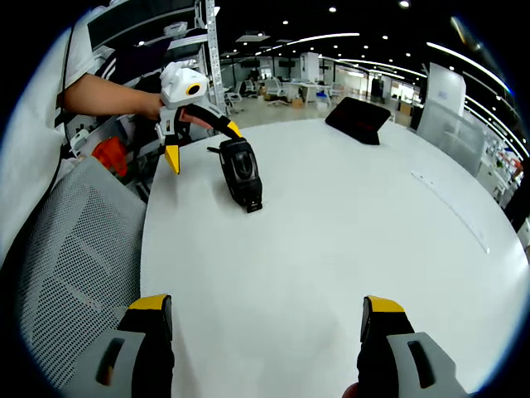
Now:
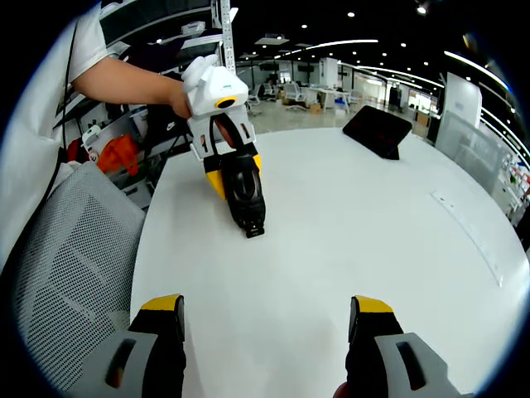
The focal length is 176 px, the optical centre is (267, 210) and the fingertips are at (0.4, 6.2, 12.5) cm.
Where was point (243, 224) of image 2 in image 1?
[243, 201]
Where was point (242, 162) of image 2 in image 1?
[239, 146]
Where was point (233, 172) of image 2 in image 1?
[233, 154]
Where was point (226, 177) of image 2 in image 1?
[226, 159]
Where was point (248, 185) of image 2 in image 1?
[247, 165]
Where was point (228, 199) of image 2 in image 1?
[227, 180]
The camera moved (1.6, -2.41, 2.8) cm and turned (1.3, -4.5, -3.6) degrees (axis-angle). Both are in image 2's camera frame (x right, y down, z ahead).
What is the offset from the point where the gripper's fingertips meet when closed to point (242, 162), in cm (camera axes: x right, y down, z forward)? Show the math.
Same point in image 1: (239, 146)
Lens distortion: small
With the camera's turn undone = (239, 146) rotated by (-1.3, 4.5, 3.6) degrees = (257, 150)
Disparity in x = 257 - 242 = 15 px
Pixels from centre = 257 - 267 = -10 px
Depth = (focal length * move right - pixels from centre * move ahead) / disparity = (176 * 1.6 - (-10) * 2.8) / 15 = (281.6 - (-28)) / 15 = 309.6 / 15 = 20.6 cm
Right of the camera: about -3.1 cm
Down from the camera: about -5.9 cm
Offset = (right, down, depth) - fingertips = (-3.1, -5.9, 20.6) - (0.4, 6.2, 12.5) = (-3.5, -12.1, 8.1) cm
Would closing now pinch that exact spot? no
